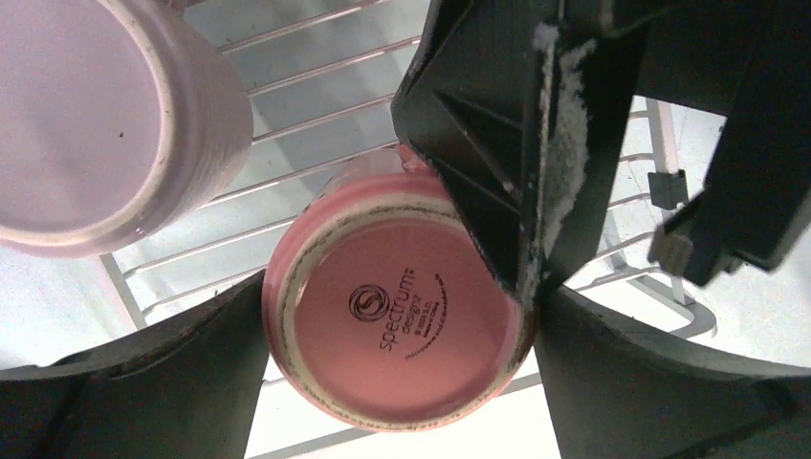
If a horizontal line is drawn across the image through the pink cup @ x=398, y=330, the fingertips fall above it.
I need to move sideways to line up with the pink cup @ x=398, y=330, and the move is 0.1 centimetres to the left.
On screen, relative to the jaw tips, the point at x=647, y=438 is lower.
